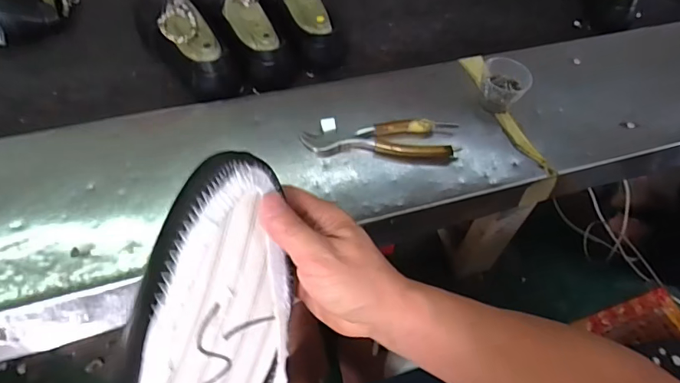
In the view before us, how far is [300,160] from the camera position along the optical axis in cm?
55.3

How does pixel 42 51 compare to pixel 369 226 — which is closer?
pixel 42 51

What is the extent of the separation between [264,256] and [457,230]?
3.118 feet

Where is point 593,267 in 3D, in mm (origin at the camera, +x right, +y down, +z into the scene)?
(606, 180, 1054)

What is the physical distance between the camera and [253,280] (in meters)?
0.311

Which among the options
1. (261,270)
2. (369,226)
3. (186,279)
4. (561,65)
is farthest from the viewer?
(369,226)

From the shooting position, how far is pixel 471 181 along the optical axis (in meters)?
0.532

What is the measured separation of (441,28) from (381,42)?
11.1 cm

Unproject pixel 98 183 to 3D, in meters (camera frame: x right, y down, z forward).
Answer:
(-0.271, -0.010, 0.528)

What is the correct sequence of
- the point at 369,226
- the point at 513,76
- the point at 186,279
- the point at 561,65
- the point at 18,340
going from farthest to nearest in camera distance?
the point at 369,226 > the point at 561,65 > the point at 513,76 > the point at 18,340 > the point at 186,279

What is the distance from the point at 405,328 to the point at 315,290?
0.218ft

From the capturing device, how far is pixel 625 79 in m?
0.630

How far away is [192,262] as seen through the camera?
0.942 feet

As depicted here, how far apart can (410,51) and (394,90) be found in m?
0.135

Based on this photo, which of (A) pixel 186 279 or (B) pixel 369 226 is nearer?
(A) pixel 186 279

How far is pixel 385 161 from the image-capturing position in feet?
1.800

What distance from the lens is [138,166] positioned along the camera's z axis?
1.767ft

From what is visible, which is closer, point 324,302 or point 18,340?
point 324,302

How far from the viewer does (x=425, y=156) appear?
21.64 inches

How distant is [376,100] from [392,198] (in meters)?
0.154

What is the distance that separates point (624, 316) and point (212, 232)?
0.696 meters

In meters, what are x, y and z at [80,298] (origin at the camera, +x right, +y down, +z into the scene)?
(-0.250, 0.103, 0.460)

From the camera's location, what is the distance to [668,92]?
63.5 cm
